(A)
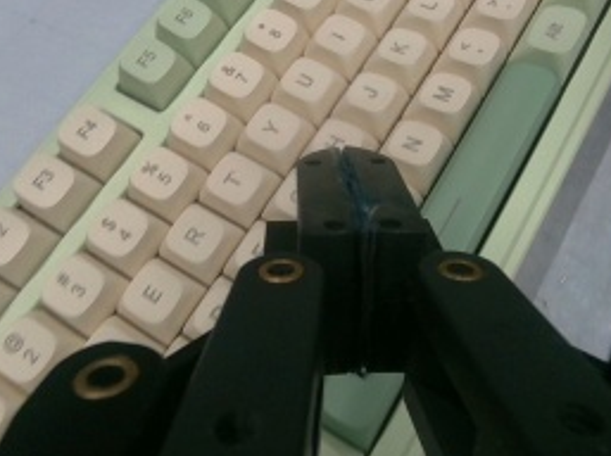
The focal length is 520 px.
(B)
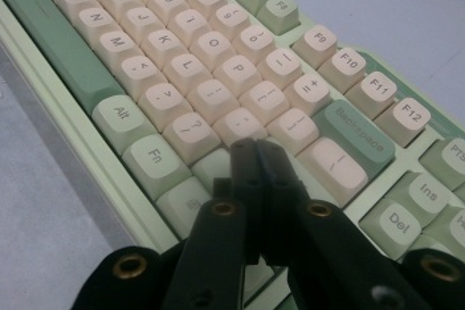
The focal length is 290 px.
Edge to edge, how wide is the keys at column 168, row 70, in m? 0.016 meters
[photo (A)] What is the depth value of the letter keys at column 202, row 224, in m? Around 0.140 meters.
